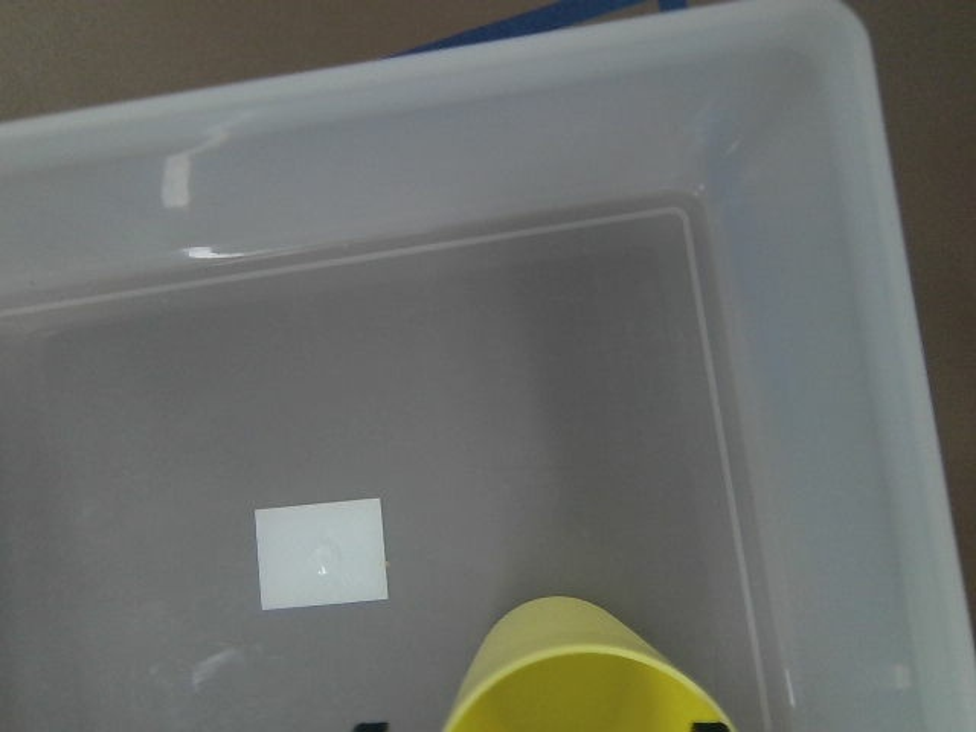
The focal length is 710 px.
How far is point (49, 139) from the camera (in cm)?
16.1
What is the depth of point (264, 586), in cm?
25.0
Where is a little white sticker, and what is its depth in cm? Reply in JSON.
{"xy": [321, 549], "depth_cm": 25.0}
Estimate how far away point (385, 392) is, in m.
0.253
